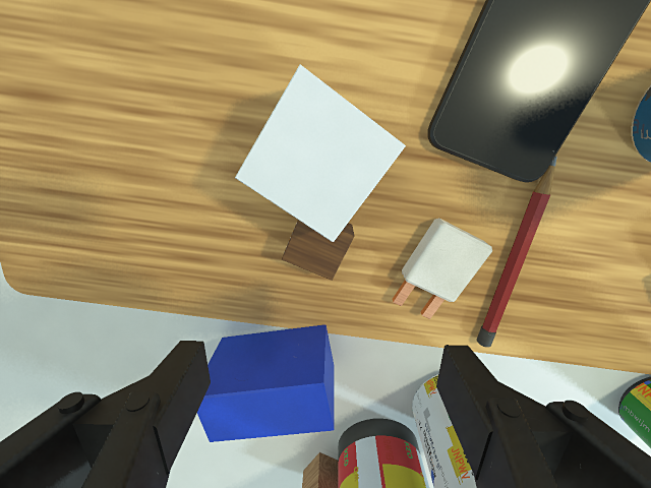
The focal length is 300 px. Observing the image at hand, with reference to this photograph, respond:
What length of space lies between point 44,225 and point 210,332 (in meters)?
0.13

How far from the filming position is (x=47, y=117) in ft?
0.56

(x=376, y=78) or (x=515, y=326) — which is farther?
(x=515, y=326)

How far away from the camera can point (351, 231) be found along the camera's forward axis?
0.17 metres

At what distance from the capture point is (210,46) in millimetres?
156

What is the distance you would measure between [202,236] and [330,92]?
0.405ft

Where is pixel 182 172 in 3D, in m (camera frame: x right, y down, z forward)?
(-0.085, -0.042, 0.179)

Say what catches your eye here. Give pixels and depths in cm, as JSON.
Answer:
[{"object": "pencil", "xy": [517, 256], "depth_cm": 18.4}, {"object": "phone", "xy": [528, 79], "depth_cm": 15.0}, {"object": "block", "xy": [317, 249], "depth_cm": 17.0}, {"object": "plug", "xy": [442, 264], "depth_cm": 18.0}]

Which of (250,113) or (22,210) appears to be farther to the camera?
(22,210)

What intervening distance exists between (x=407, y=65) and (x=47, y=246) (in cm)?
24.7

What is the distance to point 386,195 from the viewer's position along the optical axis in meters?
0.18

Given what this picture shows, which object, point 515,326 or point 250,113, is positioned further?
point 515,326

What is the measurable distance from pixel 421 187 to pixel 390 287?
68 mm

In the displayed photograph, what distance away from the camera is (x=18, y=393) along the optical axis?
0.811 ft

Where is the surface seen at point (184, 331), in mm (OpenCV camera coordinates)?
(-103, 64, 221)

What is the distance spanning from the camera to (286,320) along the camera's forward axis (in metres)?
0.21

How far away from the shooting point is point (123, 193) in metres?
0.18

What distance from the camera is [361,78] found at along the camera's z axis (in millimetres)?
159
